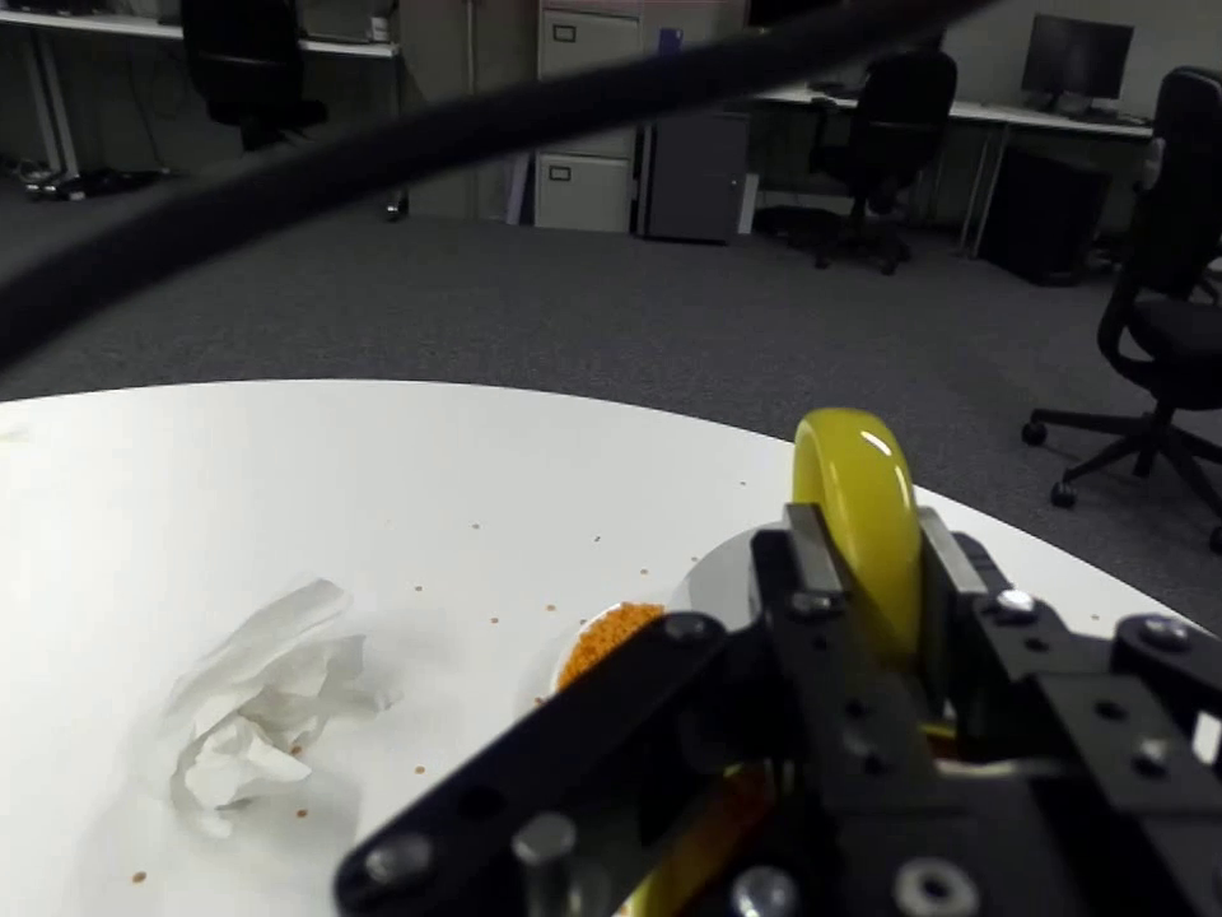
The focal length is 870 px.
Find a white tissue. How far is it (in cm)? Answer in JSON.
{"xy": [259, 696], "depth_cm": 39.7}
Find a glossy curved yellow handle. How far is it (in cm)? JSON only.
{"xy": [852, 479], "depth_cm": 15.7}
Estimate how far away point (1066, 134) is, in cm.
449.5
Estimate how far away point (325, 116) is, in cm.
406.2
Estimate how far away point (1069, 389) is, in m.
3.093
